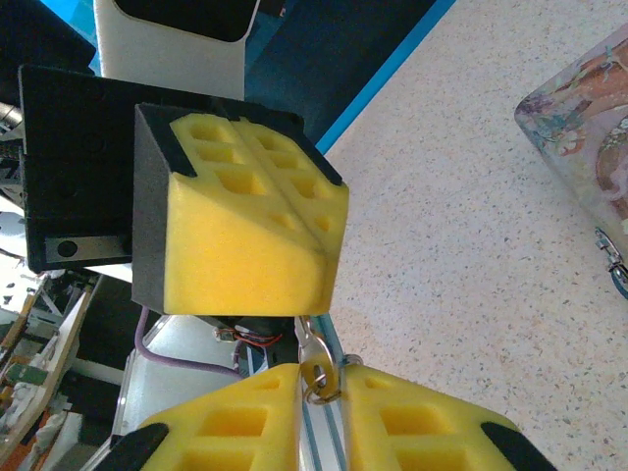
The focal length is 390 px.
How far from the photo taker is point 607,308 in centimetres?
24.4

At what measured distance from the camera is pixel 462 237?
14.05 inches

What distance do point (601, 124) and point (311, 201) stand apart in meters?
0.207

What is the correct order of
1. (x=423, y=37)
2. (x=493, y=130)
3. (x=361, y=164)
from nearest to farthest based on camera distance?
(x=493, y=130), (x=361, y=164), (x=423, y=37)

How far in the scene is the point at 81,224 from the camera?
12.8 centimetres

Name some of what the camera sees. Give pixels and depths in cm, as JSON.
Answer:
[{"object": "key", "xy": [311, 347], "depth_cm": 9.7}]

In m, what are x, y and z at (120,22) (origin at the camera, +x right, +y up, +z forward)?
(-0.060, 0.067, 0.117)

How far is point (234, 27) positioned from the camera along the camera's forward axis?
128mm

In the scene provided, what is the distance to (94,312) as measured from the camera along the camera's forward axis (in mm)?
2001

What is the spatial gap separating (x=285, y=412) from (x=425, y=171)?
0.411m

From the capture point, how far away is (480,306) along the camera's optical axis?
31.1 cm

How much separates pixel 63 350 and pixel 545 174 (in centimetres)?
196.6

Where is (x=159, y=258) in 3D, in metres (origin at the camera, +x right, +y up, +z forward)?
(-0.037, -0.004, 0.090)

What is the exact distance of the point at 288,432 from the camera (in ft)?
0.209

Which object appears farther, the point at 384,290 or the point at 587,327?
the point at 384,290

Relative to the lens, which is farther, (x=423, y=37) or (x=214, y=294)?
(x=423, y=37)

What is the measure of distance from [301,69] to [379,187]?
0.969 feet

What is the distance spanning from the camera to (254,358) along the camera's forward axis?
20.81 inches
